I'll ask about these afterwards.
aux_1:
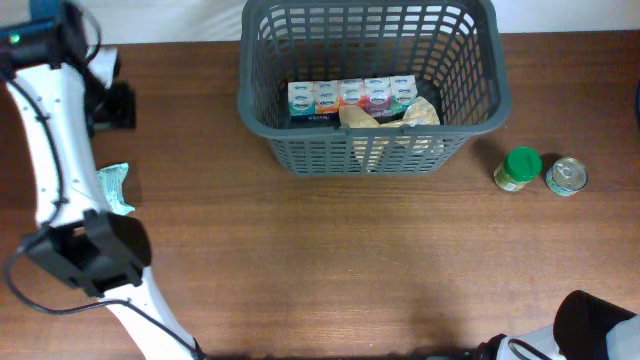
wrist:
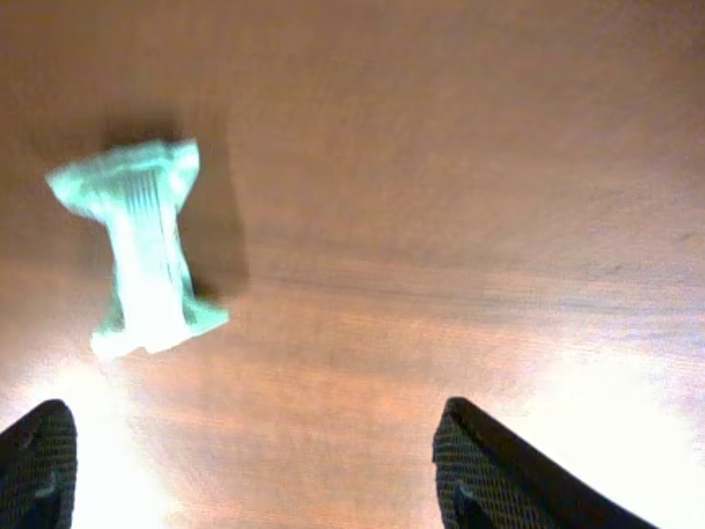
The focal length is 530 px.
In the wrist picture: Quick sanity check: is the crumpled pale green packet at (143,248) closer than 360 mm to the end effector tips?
yes
